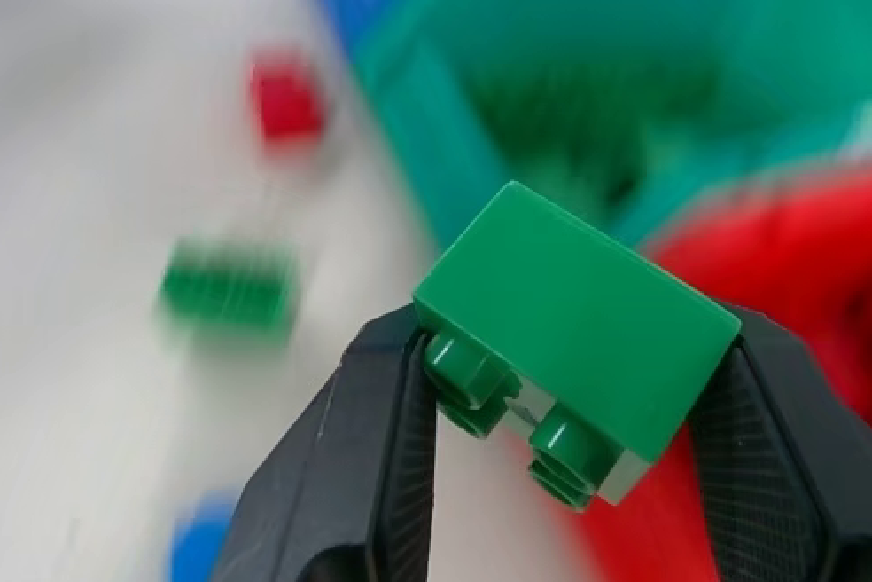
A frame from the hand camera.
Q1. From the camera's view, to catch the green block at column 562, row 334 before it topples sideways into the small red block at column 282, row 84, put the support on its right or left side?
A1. Left.

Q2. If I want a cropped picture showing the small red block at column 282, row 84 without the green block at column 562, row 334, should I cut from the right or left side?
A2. Right.

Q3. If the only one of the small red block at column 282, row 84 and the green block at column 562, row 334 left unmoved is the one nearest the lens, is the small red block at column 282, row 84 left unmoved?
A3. No.

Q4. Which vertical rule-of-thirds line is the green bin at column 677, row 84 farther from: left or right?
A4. Left.

